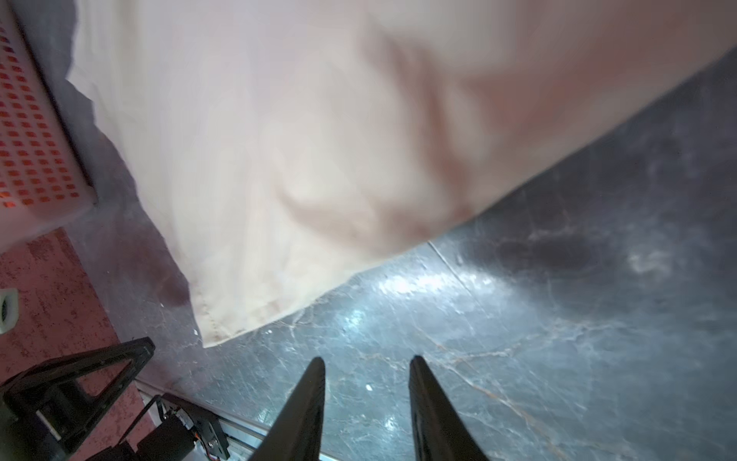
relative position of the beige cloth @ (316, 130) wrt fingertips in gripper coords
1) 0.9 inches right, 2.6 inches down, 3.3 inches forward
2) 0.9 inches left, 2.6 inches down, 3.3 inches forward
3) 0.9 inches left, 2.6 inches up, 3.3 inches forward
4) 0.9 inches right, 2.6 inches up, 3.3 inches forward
3
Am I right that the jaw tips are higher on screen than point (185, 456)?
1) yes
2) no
1
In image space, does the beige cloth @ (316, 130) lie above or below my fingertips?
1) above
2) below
1
